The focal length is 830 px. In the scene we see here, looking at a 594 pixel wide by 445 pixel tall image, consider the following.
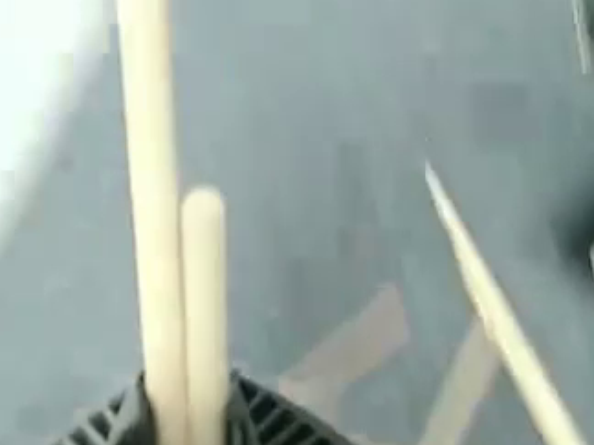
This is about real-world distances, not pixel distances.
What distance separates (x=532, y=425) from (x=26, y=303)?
25.8cm

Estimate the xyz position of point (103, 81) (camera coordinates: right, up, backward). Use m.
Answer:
(-0.113, 0.083, -0.485)

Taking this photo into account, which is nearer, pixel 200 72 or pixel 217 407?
pixel 217 407

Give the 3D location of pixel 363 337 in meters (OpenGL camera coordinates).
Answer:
(0.030, -0.052, -0.376)

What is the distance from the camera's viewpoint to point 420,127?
1.357ft

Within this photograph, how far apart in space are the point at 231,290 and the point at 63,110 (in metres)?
0.165

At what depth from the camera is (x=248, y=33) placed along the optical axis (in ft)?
1.535

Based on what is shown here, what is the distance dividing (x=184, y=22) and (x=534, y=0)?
0.191 m

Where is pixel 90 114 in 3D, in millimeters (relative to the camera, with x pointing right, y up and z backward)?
(-119, 63, -477)

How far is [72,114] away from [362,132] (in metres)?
0.175

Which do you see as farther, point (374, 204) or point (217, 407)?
point (374, 204)

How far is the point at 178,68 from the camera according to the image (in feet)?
1.552

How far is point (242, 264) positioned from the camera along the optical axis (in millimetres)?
408

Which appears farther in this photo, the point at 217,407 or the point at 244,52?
the point at 244,52

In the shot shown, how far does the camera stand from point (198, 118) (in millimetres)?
453

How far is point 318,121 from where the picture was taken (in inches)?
16.96

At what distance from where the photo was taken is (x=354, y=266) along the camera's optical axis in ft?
1.286

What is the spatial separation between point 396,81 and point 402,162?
0.046m

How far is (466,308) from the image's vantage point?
0.370 meters

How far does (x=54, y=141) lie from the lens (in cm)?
47.5

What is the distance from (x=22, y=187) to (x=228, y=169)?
0.125 metres
